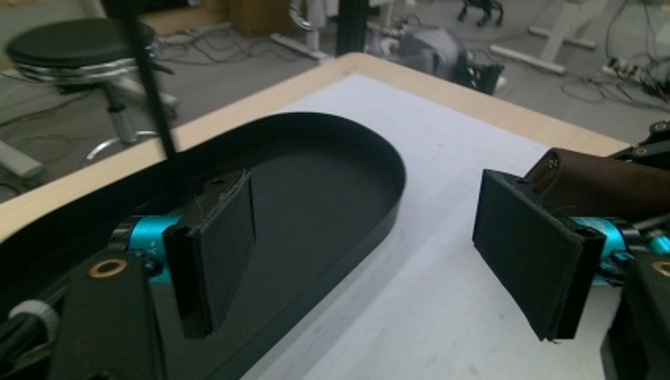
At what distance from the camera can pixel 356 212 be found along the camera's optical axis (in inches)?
10.72

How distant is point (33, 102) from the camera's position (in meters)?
1.616

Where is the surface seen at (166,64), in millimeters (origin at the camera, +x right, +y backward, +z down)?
(-1003, -2030, -749)

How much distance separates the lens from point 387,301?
216 mm

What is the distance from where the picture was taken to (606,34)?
2824 mm

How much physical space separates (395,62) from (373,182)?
196.0 centimetres

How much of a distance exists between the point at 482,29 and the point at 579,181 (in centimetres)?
342.1

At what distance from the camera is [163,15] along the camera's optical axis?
7.594 feet

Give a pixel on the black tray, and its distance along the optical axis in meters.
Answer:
[332,159], 0.321 meters

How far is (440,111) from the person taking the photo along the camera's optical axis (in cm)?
40.4

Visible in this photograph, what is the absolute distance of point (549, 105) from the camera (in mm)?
2063

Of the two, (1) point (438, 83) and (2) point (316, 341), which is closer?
(2) point (316, 341)

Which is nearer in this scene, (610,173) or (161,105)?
(610,173)

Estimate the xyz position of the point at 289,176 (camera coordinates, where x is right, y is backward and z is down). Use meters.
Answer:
(-0.039, -0.299, -0.012)

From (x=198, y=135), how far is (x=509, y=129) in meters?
0.359

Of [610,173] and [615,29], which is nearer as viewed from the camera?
[610,173]

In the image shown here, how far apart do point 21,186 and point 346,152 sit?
4.633 feet

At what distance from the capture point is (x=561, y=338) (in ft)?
0.245
